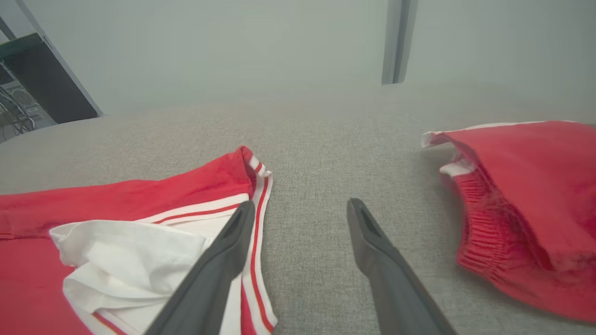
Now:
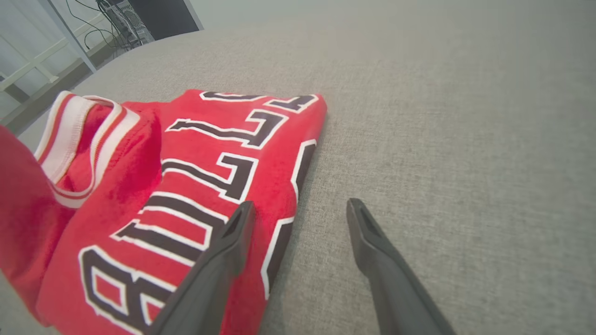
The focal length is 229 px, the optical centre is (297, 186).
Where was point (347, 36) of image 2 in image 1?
[184, 131]
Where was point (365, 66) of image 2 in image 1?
[185, 155]
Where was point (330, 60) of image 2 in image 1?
[167, 150]
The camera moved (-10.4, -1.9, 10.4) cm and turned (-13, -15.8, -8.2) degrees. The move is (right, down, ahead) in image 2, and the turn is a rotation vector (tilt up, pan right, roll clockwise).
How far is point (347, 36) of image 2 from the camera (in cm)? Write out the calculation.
Same point in image 1: (184, 131)
Lens distortion: small
Corrected for the turn = (184, 131) rotated by (13, 15.8, 8.2) degrees = (261, 68)
Disparity in x = 261 - 347 = -86 px
Pixels from centre = 261 - 297 = -36 px
Depth = (focal length * move right - pixels from centre * move ahead) / disparity = (229 * (-10.4) - (-36) * 10.4) / (-86) = (-2381.6 - (-374.4)) / (-86) = -2007.2 / (-86) = 23.3 cm
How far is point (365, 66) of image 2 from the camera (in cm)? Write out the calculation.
Same point in image 1: (185, 155)
Lens distortion: small
Corrected for the turn = (185, 155) rotated by (13, 15.8, 8.2) degrees = (260, 93)
Disparity in x = 260 - 365 = -105 px
Pixels from centre = 260 - 297 = -37 px
Depth = (focal length * move right - pixels from centre * move ahead) / disparity = (229 * (-10.4) - (-37) * 10.4) / (-105) = (-2381.6 - (-384.8)) / (-105) = -1996.8 / (-105) = 19.0 cm
